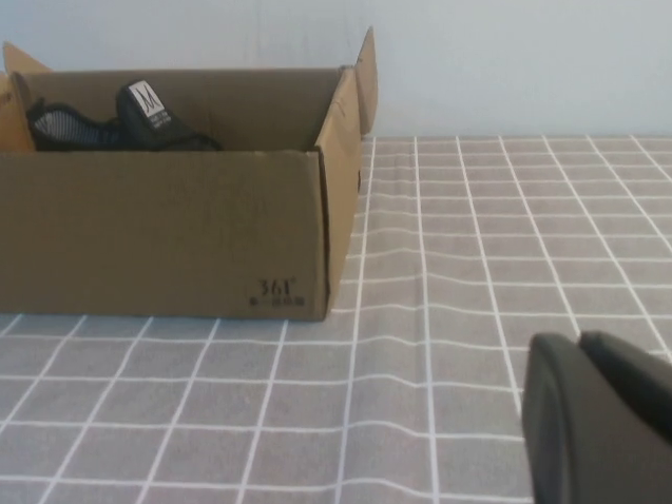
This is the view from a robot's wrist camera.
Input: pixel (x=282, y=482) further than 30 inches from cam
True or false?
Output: False.
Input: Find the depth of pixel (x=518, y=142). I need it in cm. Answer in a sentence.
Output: The camera is separated from pixel (x=518, y=142) by 73.0 centimetres.
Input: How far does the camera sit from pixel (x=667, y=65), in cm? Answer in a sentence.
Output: Along the camera's viewing axis, pixel (x=667, y=65) is 69.2 centimetres out.
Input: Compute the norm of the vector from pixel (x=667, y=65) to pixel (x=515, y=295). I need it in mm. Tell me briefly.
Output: Straight-line distance, pixel (x=667, y=65) to pixel (x=515, y=295): 400 millimetres.
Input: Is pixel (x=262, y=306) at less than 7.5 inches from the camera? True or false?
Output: False.
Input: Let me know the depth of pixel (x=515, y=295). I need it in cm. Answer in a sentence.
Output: In camera coordinates, pixel (x=515, y=295) has a depth of 45.6 centimetres.
